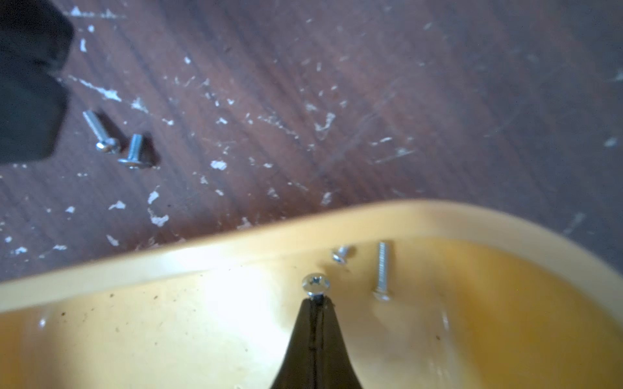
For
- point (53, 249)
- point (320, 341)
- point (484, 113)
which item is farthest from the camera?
point (53, 249)

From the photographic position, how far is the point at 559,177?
0.092 metres

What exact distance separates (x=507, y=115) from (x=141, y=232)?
17.8 cm

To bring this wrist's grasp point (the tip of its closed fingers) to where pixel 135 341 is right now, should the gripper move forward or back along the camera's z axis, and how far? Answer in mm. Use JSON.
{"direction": "forward", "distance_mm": 19}

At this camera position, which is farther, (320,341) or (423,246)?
(423,246)

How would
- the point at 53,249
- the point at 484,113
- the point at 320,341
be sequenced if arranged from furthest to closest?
the point at 53,249 → the point at 484,113 → the point at 320,341

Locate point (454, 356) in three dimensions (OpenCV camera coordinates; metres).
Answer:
(0.065, 0.070, 0.099)

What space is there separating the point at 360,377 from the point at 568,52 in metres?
0.159

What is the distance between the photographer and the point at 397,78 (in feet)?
0.315

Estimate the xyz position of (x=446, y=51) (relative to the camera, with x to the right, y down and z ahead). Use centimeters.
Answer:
(5.8, -5.6, 9.4)

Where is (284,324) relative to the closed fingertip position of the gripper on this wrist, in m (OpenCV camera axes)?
(-0.014, 0.009, 0.011)

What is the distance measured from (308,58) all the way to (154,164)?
0.292 ft

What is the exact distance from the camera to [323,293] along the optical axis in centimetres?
10.1

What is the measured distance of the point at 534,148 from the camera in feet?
0.303

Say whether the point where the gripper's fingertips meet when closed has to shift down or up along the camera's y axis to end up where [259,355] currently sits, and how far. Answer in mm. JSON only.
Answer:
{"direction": "down", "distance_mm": 25}

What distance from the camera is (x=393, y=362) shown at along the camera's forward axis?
0.102m

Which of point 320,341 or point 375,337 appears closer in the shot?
point 320,341

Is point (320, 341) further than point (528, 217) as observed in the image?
No

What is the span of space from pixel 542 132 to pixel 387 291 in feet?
0.299

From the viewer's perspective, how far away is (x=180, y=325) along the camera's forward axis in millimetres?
111

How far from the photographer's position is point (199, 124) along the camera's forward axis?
0.106 m

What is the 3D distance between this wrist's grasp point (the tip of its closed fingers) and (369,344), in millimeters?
32

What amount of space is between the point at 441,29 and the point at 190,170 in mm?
128

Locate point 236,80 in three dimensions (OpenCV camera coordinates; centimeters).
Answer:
(-3.5, -4.9, 10.3)

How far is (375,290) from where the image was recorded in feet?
0.329

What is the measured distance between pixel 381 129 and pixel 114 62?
134 millimetres

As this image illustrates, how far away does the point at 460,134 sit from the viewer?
9.5 cm
